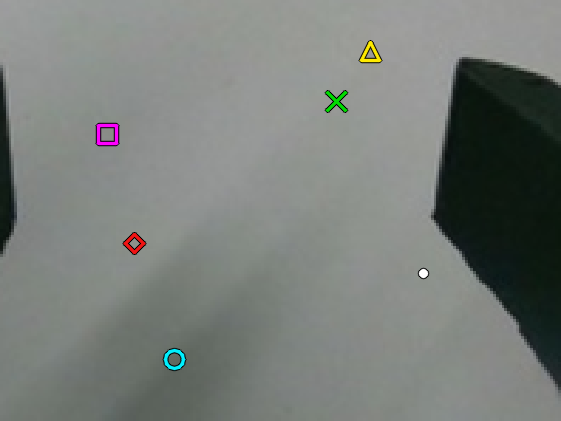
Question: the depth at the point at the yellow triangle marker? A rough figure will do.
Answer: Maybe 0.18 metres.

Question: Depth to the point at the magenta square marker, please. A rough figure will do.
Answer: 0.15 metres, roughly.

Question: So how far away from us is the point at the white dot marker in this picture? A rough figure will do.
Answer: Around 0.16 metres.

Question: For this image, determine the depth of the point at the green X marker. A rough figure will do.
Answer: Around 0.17 metres.

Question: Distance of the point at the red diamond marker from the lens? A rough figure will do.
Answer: Estimated at 0.14 metres.

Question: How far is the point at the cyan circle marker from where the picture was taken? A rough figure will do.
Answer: 0.14 metres or so.

